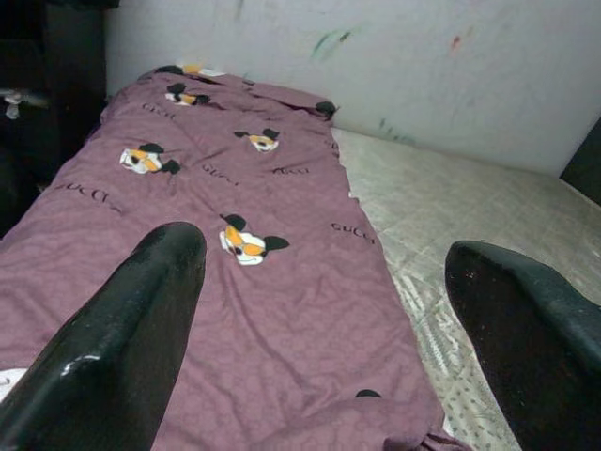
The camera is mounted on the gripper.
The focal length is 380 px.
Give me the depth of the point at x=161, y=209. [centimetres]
about 69.6 centimetres
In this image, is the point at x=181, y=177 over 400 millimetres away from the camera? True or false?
true
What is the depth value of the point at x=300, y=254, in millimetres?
about 692 millimetres
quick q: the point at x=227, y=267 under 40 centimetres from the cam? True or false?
false
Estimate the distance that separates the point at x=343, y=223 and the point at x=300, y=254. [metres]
about 0.157 metres
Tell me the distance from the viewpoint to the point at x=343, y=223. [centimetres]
about 81.0 centimetres
